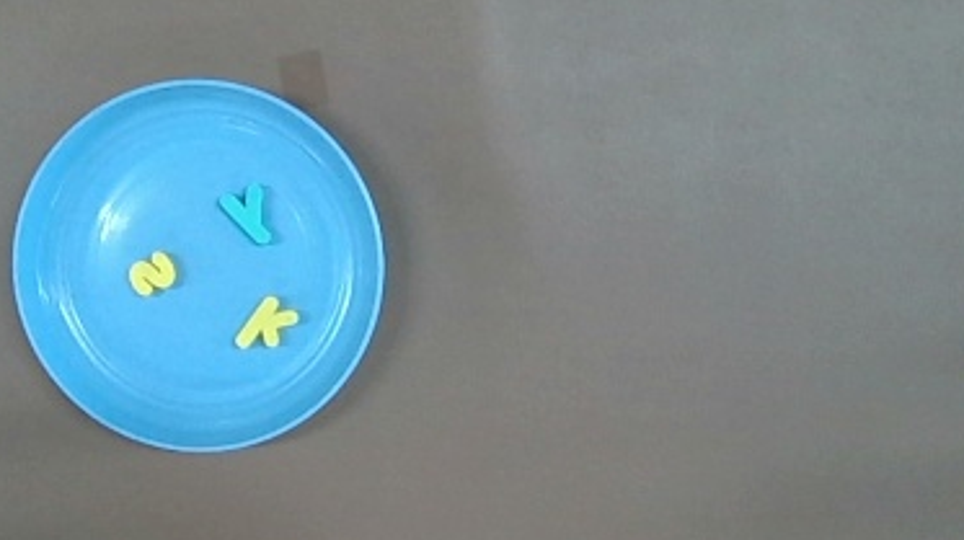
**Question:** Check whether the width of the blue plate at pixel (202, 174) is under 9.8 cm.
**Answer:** no

